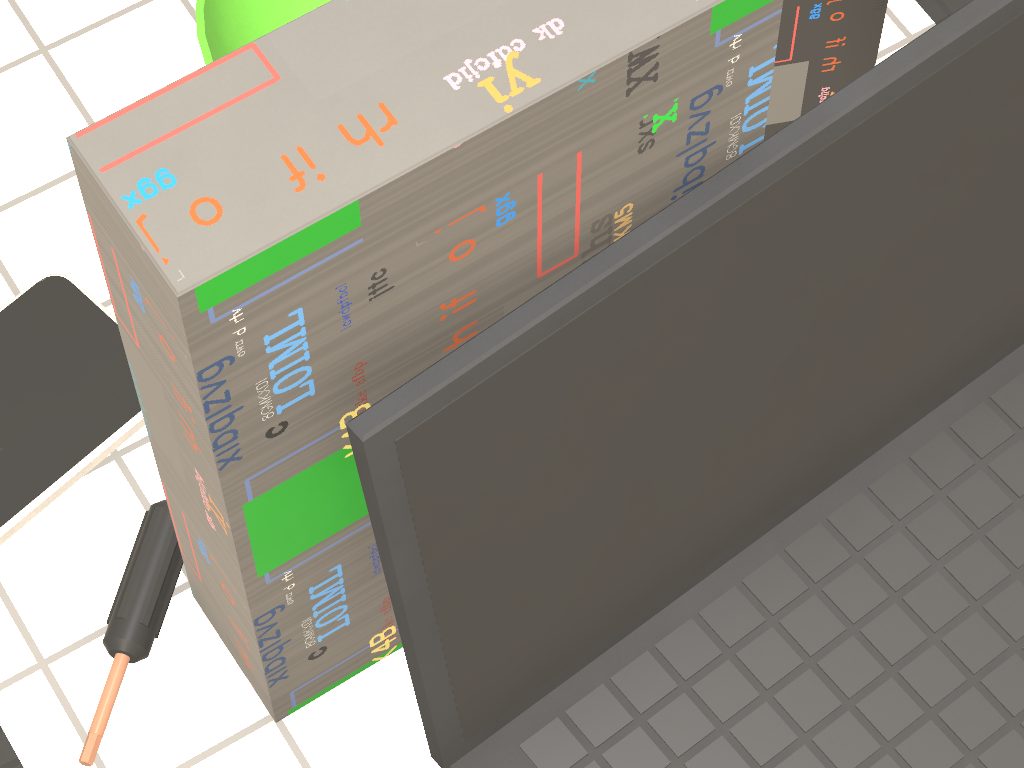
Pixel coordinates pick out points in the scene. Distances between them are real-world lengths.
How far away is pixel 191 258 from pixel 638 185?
0.474 feet

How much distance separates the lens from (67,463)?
2.888 feet

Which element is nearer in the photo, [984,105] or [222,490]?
[222,490]

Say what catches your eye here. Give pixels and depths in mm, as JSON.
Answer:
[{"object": "box", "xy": [374, 257], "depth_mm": 643}]

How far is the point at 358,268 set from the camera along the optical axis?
0.643 meters

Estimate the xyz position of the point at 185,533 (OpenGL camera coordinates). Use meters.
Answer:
(-0.103, -0.047, -0.800)

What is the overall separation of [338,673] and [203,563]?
0.069 meters

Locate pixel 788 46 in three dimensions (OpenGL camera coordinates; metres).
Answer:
(0.085, 0.104, -0.780)

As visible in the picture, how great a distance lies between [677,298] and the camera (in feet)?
2.374

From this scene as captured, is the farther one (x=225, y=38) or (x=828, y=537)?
(x=225, y=38)

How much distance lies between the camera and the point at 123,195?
61.7 cm

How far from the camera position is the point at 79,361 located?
90.0 cm

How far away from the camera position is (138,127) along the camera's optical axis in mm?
627

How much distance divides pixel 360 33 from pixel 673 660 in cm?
28.2

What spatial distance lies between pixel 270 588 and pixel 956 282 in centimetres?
24.8

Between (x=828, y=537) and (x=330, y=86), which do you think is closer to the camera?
(x=330, y=86)

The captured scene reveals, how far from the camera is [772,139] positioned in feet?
2.345

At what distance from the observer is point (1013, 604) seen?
847mm
